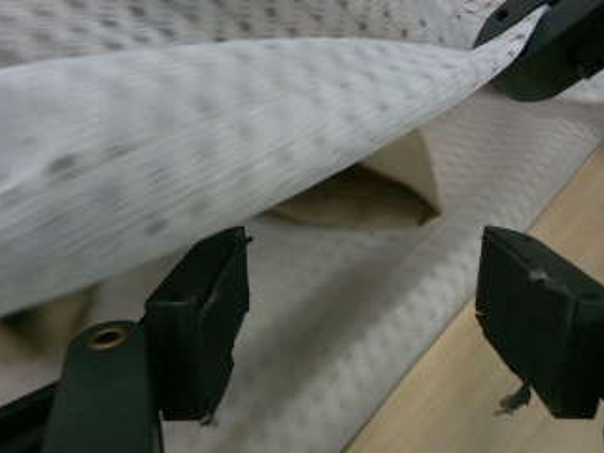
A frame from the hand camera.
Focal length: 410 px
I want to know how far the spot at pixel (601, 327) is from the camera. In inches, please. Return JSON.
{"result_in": 2.4}
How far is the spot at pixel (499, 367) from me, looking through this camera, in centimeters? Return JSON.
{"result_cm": 12.9}
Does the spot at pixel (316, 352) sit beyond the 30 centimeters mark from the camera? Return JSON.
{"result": false}
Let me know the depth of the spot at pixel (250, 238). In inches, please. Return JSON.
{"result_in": 5.2}
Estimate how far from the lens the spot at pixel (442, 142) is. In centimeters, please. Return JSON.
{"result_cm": 17.1}
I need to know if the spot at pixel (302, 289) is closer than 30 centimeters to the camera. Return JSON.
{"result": true}
